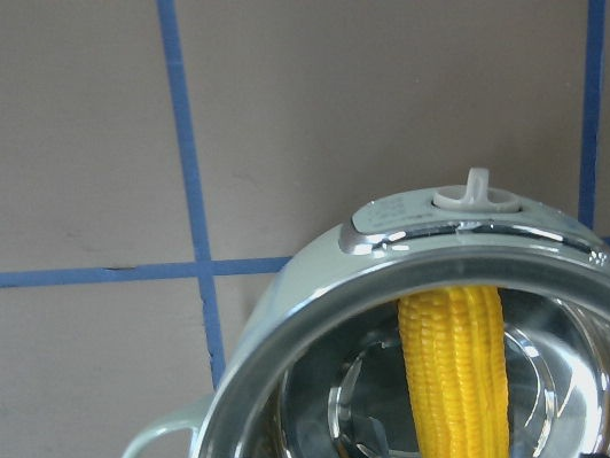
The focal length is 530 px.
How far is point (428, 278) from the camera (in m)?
0.19
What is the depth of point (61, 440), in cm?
35.2
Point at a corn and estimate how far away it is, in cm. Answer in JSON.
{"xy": [452, 327], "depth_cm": 23.4}
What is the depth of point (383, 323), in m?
0.29
